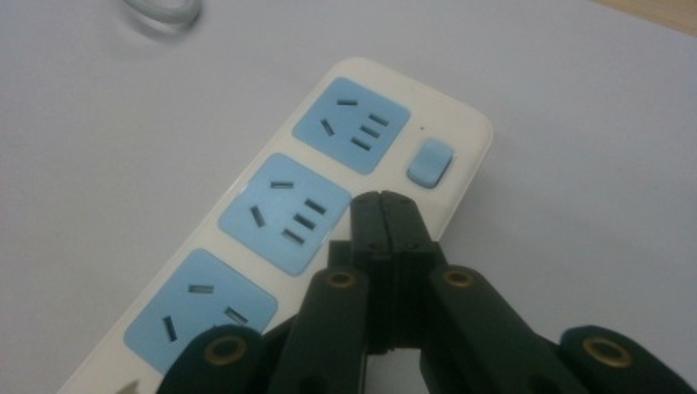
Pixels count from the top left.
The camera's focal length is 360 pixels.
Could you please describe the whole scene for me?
A white power strip with light blue socket panels and a blue switch lies diagonally on a pale grey surface. A black gripper with its jaws closed reaches in from the bottom of the view. Part of a pale, curved, cable-like object is visible at the upper left.
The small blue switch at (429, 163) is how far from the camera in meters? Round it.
In this image, the depth of the small blue switch at (429, 163) is roughly 0.13 m.
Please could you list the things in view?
Power strip, blue switch, black gripper, pale curved cable-like object
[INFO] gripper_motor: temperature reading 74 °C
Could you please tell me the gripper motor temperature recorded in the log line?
The recorded gripper motor temperature is 74 °C.
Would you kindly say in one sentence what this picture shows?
A closed black gripper is positioned over a white power strip with light blue sockets on a pale surface.
